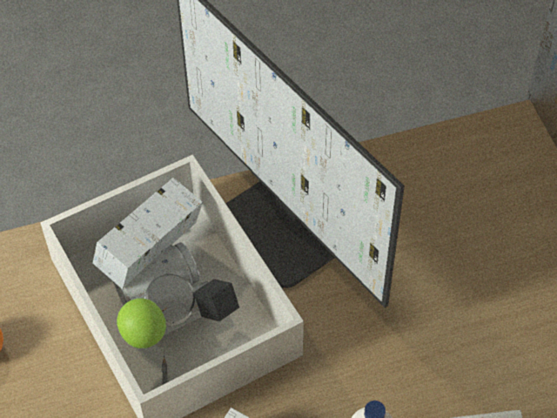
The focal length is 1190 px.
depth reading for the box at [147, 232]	7 feet
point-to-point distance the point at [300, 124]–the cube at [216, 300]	1 foot
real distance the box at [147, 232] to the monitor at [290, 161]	1 foot
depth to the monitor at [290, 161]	7 feet
